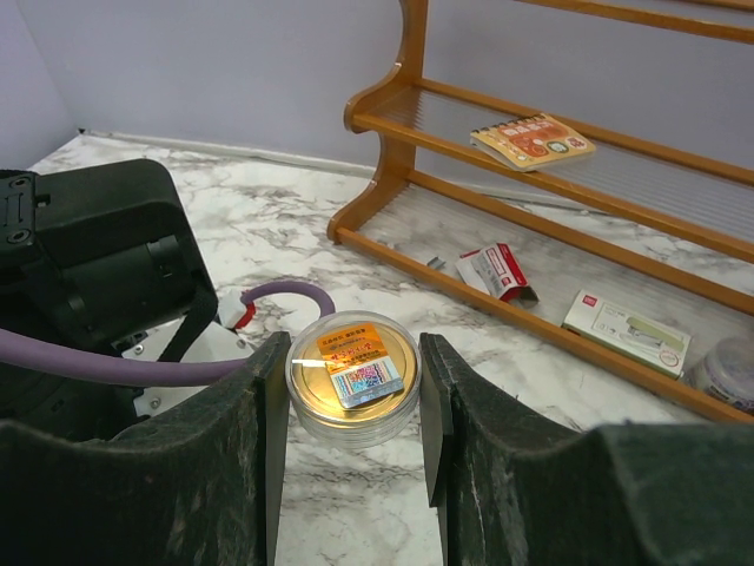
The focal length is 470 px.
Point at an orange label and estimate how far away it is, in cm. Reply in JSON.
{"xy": [351, 347], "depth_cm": 13.8}
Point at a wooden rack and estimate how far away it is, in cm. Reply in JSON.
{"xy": [389, 109], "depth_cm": 53.6}
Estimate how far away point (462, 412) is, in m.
0.09
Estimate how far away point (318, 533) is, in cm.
35.6
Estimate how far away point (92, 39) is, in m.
0.71
